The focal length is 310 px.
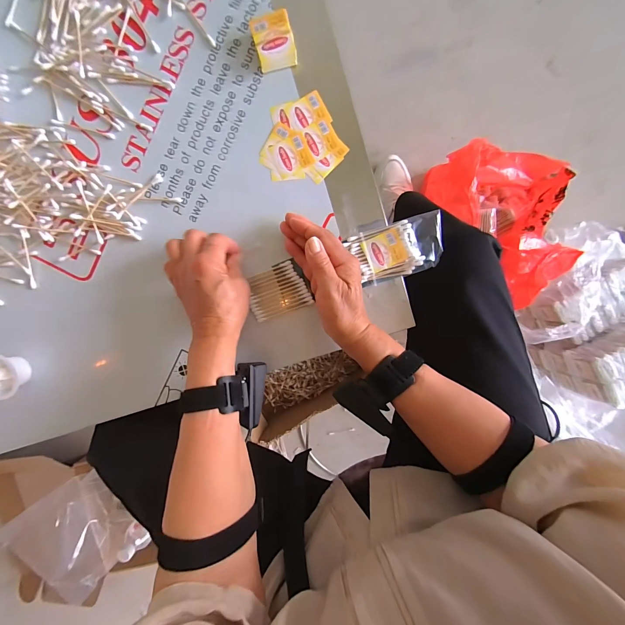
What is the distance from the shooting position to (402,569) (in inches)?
8.12

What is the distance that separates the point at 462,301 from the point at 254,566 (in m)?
0.33

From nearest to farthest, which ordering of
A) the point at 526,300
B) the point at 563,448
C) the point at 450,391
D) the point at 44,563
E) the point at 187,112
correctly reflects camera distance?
1. the point at 563,448
2. the point at 450,391
3. the point at 187,112
4. the point at 526,300
5. the point at 44,563

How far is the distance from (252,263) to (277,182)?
0.329ft

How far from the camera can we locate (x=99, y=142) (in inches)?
14.11

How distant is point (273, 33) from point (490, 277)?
14.02 inches

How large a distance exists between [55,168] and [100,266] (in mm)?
120

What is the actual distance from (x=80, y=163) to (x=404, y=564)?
1.630 feet

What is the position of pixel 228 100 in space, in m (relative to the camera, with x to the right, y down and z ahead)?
(-0.097, -0.245, 0.353)

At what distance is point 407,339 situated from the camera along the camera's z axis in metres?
0.41

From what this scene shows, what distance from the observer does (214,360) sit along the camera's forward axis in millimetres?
297

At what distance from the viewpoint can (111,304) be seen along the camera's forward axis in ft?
1.27

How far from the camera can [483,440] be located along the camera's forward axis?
10.40 inches

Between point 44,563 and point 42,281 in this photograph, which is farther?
point 44,563

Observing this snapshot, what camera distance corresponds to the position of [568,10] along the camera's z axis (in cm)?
75.4

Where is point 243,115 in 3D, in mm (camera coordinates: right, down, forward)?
(-80, -228, 355)

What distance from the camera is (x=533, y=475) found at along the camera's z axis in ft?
0.77

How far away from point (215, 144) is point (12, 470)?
3.659ft

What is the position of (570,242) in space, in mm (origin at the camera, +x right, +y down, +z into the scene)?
(634, -173, 752)

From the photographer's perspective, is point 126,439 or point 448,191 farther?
point 448,191

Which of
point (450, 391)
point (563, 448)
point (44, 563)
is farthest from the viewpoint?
point (44, 563)

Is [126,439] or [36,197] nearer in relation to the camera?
[36,197]

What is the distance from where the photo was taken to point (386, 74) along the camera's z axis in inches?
30.37
